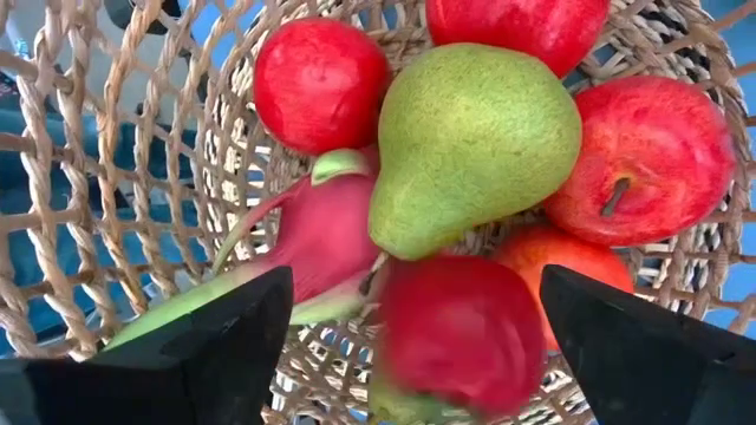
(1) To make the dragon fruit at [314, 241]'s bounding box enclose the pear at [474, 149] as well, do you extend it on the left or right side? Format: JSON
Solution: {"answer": "right"}
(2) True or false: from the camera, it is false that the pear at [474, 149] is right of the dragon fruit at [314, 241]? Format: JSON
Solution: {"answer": "false"}
